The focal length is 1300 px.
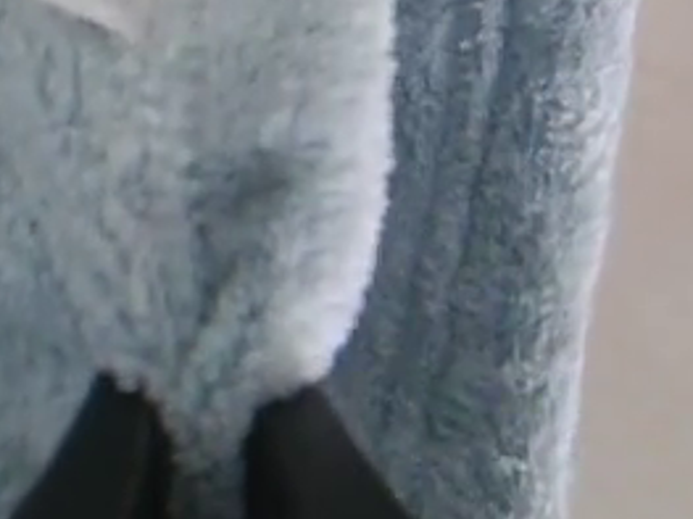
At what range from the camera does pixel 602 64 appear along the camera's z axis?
17.0cm

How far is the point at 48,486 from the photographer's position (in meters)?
0.092

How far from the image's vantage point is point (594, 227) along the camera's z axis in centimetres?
17.3

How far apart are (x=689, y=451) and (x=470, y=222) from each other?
1.70 inches

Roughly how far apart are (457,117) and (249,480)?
0.274 feet

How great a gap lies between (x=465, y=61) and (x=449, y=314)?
33 mm

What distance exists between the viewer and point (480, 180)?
0.172m

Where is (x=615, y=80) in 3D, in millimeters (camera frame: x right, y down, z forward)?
(34, -23, 171)

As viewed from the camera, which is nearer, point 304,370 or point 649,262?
point 304,370

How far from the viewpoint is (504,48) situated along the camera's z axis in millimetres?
170

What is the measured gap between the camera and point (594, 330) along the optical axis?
0.602ft

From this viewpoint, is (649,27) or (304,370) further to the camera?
(649,27)

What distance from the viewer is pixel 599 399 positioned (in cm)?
18.5

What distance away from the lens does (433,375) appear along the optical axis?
0.174 metres

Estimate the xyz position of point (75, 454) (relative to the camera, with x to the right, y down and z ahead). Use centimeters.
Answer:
(-2.0, 1.4, 9.6)

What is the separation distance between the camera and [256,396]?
0.353 feet

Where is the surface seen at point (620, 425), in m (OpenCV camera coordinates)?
(0.036, 0.022, 0.185)

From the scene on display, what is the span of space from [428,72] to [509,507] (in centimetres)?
5.6

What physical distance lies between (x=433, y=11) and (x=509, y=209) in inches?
1.09
